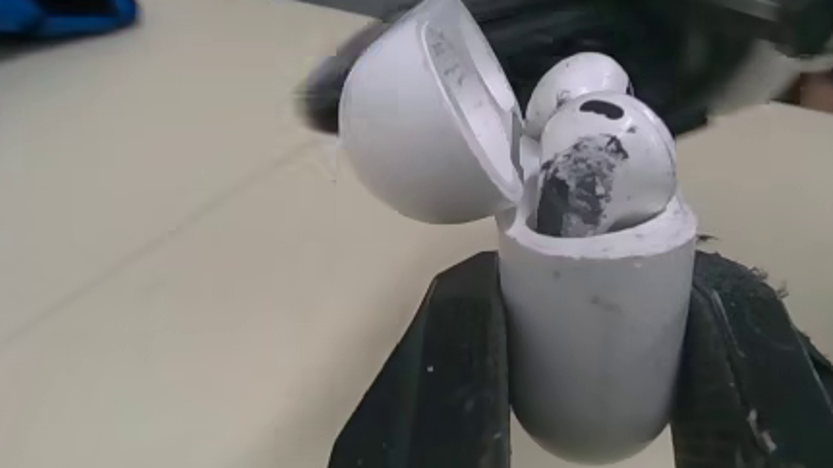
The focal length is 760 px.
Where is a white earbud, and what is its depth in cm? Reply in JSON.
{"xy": [605, 147], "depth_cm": 7.4}
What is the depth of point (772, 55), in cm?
17.3
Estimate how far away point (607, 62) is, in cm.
9.1
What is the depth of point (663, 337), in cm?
7.5
